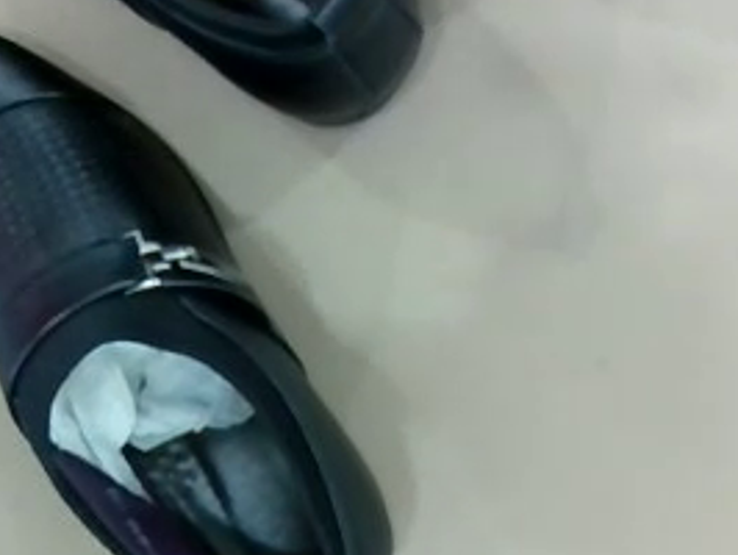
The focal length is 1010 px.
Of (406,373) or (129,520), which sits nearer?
(129,520)

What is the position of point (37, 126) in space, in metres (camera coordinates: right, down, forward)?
(-0.111, -0.053, 0.327)

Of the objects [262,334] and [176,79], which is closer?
[262,334]

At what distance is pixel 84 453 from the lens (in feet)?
0.927

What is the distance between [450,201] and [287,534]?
141 millimetres

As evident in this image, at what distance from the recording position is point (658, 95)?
14.32 inches

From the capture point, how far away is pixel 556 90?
14.39 inches

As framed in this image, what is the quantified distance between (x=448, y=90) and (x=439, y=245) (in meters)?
0.057

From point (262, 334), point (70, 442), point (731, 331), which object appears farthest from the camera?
point (731, 331)

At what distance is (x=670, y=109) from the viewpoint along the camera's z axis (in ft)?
1.193

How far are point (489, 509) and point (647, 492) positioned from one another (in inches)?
2.38

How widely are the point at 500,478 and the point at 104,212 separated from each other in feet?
0.564

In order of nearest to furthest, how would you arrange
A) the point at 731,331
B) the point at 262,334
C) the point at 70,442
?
the point at 70,442, the point at 262,334, the point at 731,331

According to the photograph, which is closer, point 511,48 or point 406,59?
point 406,59

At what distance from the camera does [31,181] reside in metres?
0.314

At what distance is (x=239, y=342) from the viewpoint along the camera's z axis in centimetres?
29.3

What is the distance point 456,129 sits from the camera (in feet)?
1.204

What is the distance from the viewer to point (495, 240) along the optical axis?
1.201ft

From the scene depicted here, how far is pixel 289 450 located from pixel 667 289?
15.8cm

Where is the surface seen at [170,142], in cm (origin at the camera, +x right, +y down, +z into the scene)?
(-7.3, -5.1, 37.1)

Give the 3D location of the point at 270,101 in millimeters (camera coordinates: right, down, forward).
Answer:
(-31, -58, 326)

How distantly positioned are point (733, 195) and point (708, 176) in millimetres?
12

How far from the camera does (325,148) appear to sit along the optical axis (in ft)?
1.209
